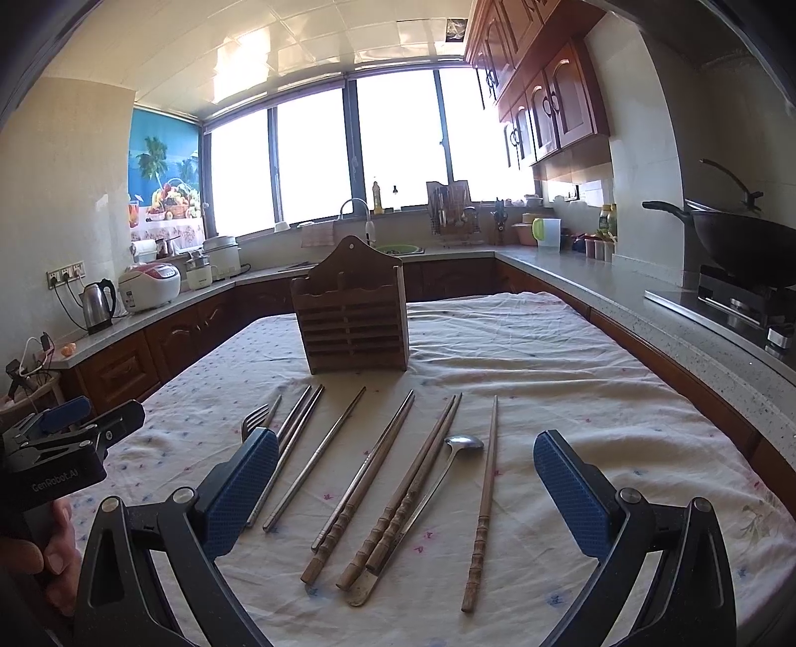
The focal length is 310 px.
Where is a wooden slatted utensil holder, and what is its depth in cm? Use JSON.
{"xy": [349, 304], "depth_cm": 38.7}
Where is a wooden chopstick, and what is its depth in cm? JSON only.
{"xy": [352, 571], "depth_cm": 14.3}
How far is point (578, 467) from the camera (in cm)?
7.6
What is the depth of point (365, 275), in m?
0.432
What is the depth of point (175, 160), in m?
1.539
